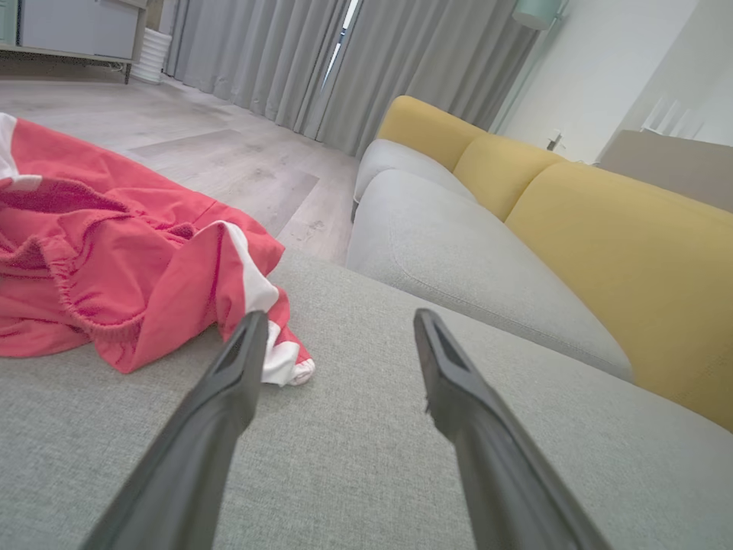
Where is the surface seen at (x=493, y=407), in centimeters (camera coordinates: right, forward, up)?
(2.4, 7.3, -2.6)

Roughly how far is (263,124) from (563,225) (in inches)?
107.16

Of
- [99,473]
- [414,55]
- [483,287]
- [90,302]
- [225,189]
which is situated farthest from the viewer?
[414,55]

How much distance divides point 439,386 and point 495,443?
0.019m

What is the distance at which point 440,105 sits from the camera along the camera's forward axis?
11.615 feet

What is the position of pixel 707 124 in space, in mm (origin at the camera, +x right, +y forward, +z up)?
(1452, 1649, 640)

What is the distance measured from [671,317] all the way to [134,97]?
2.809m

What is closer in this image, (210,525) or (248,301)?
(210,525)

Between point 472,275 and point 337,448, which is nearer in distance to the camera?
point 337,448

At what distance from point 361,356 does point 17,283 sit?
23.7 centimetres

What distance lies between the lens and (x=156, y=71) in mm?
2750

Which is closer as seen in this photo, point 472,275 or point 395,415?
point 395,415

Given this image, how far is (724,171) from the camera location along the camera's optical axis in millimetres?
1185

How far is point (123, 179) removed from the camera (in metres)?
0.313

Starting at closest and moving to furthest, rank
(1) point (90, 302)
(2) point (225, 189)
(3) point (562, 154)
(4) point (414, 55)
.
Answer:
(1) point (90, 302)
(2) point (225, 189)
(3) point (562, 154)
(4) point (414, 55)

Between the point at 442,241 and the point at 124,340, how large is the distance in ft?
2.328

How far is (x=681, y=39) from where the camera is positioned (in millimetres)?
1618

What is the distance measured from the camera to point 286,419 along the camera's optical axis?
0.226 metres

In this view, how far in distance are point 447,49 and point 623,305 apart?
318.6 centimetres

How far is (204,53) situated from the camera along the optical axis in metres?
3.330

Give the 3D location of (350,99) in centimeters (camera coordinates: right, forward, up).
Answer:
(-15.5, 351.5, 162.5)

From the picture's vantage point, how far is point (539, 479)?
59mm

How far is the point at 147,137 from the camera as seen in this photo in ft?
5.641
